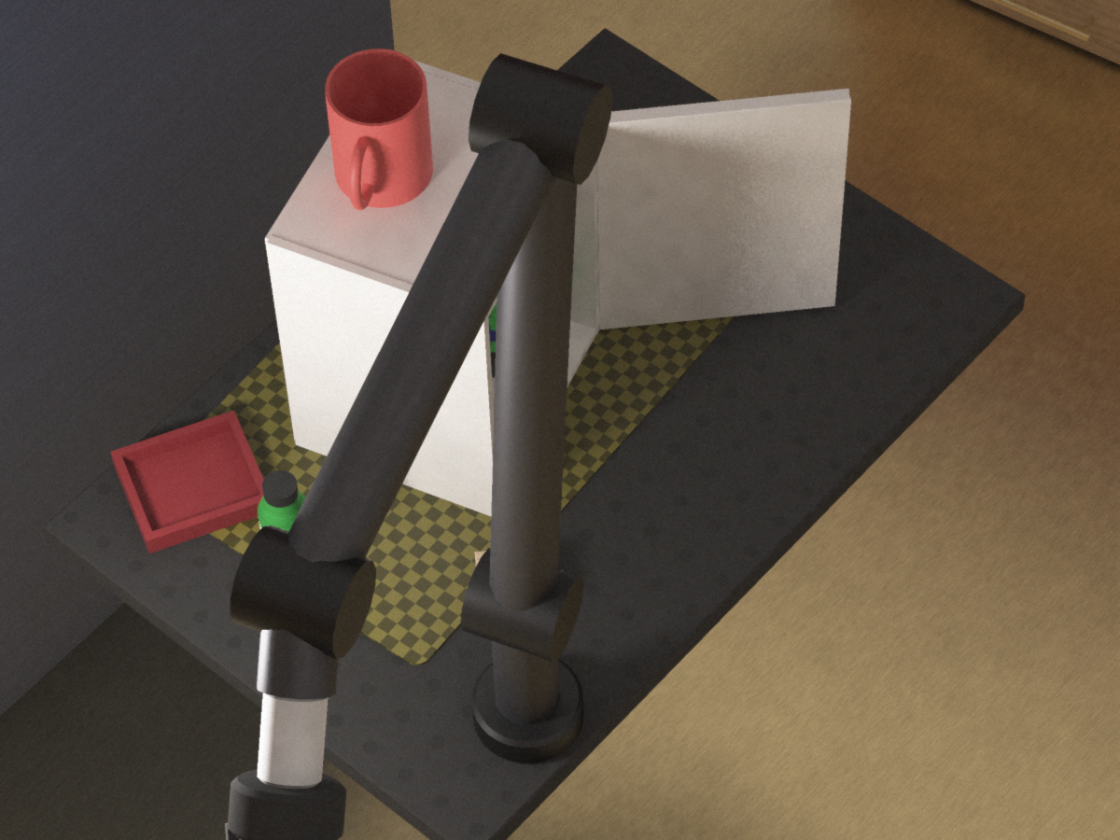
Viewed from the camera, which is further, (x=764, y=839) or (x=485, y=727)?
(x=764, y=839)

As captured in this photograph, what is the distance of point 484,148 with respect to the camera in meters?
2.327

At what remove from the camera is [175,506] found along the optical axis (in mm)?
3009

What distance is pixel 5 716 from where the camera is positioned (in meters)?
3.808

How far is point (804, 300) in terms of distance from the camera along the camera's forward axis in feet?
10.207

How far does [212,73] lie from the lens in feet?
11.220

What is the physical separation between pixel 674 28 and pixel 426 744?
5.651 ft

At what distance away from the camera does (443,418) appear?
2.905 metres

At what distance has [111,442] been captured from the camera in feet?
12.036

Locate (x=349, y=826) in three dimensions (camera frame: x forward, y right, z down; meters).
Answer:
(3.719, -0.232, 0.448)

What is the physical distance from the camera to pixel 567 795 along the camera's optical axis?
373.6 centimetres

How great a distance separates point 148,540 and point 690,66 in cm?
157.7

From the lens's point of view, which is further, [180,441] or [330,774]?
[330,774]

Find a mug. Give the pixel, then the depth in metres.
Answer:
[379,128], 2.742 metres

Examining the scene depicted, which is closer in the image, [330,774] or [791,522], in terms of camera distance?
[791,522]

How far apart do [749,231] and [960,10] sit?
146.2 centimetres

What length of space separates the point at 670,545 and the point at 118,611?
1.093 metres

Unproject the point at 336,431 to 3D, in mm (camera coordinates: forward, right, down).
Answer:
(3000, -199, 10)
